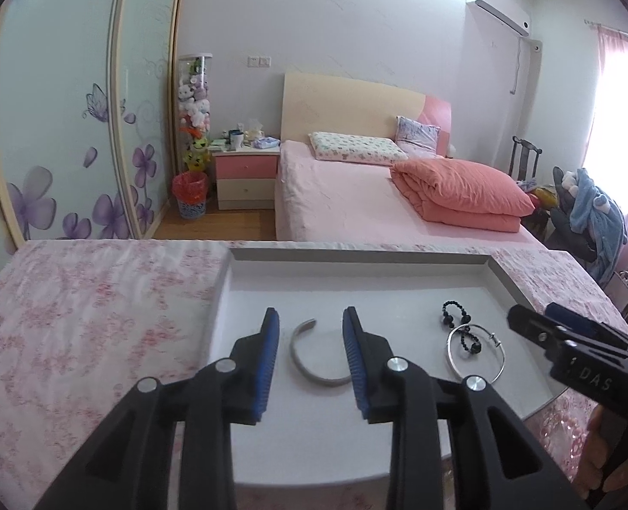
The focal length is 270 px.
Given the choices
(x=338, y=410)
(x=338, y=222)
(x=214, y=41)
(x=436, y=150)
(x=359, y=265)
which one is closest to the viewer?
(x=338, y=410)

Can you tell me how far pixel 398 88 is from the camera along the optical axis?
1.78m

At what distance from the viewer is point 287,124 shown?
1.84 metres

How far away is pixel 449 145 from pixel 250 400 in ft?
8.57

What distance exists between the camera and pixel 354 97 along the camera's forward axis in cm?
178.6

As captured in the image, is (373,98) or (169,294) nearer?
(169,294)

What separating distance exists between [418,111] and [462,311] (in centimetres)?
220.5

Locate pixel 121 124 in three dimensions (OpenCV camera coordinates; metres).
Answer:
(-1.014, -0.685, 0.990)

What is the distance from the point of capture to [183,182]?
1699 millimetres

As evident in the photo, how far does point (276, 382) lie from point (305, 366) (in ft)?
0.08

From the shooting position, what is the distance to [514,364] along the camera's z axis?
0.20m

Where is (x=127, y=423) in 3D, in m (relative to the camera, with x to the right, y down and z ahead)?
(-0.051, 0.047, 0.048)

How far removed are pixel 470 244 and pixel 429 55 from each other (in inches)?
71.78

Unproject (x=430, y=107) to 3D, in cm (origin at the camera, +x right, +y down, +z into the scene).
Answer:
(101.3, -127.2, 187.4)

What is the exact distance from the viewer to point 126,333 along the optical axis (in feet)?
0.62

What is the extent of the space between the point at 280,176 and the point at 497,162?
8.204 feet

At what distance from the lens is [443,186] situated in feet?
3.32

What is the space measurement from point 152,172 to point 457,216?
1850 millimetres

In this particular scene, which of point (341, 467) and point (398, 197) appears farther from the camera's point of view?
point (398, 197)

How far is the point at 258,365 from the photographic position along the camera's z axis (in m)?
0.08

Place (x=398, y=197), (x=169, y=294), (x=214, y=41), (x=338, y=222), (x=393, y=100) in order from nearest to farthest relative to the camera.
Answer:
1. (x=169, y=294)
2. (x=338, y=222)
3. (x=398, y=197)
4. (x=214, y=41)
5. (x=393, y=100)

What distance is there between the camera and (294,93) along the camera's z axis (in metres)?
1.71

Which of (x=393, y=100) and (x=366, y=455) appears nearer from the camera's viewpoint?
(x=366, y=455)
